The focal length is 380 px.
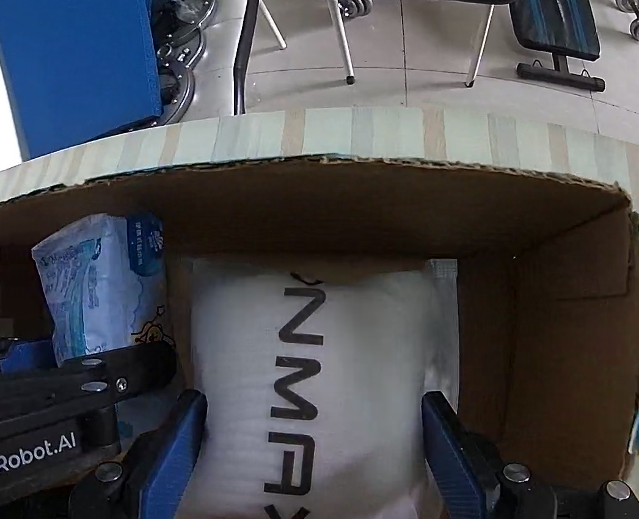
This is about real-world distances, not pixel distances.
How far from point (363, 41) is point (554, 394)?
1100 mm

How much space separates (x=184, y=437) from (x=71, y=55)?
0.686m

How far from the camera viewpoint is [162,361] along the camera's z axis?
0.131 m

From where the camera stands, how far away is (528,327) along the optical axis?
0.515 feet

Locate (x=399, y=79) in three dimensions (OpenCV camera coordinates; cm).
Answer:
(22.3, -50.7, 95.4)

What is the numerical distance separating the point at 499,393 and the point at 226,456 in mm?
144

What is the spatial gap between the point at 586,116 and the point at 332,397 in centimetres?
118.3

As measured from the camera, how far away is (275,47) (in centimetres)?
101.5

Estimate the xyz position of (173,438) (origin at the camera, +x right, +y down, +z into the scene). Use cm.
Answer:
(-3.6, 4.3, 8.0)

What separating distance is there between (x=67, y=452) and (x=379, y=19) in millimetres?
1221

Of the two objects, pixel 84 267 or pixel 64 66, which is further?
pixel 64 66

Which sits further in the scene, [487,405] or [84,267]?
[487,405]

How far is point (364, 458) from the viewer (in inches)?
3.88

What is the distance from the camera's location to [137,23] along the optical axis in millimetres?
490

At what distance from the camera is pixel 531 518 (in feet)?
0.160

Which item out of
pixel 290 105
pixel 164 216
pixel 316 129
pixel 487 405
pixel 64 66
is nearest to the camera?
pixel 164 216

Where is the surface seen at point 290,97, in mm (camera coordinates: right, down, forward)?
(-79, -461, 1001)

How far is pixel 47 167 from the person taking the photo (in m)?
0.254

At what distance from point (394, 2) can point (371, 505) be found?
4.153 feet

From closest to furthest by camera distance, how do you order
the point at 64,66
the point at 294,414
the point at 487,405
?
the point at 294,414
the point at 487,405
the point at 64,66

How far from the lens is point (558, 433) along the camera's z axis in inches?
4.50

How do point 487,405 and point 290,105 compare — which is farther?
point 290,105

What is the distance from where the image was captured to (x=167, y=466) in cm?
7.2
